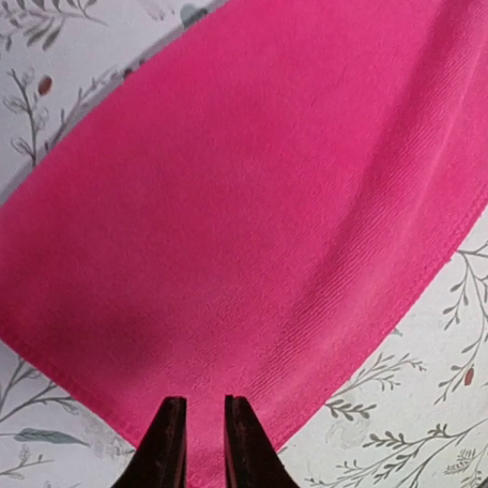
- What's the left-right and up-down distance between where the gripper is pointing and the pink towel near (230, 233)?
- 0.9 cm right, 2.9 cm up
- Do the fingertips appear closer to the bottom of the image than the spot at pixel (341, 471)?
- no
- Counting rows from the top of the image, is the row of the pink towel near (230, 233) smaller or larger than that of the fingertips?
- smaller
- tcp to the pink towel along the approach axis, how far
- 5.3 cm
